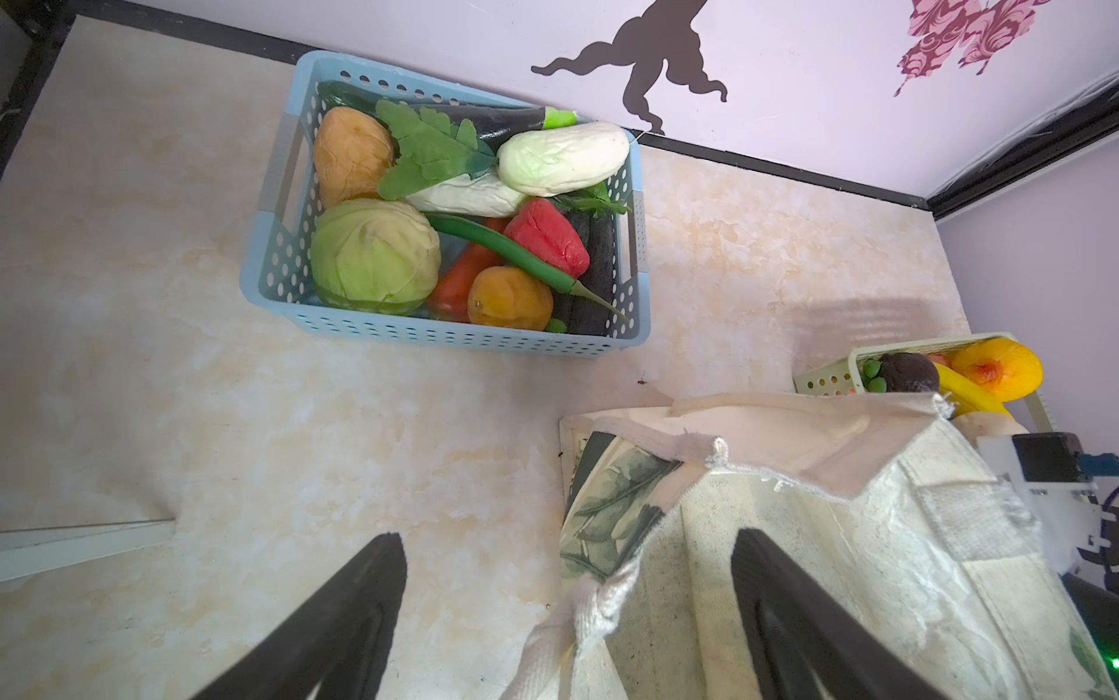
To slide the green cabbage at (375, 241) away from the red pepper at (545, 234), which way should I push it, right or left, from the camera's view? Format: JSON
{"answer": "left"}
Suppose an object were set at the exact midpoint of the green cabbage and the red pepper at (545, 234). Would it show up left of the green cabbage in the image? Format: JSON
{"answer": "no"}
To drop the blue basket at (277, 285) out of the shot soonest, which way should the camera pan, left or right? Format: JSON
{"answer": "right"}
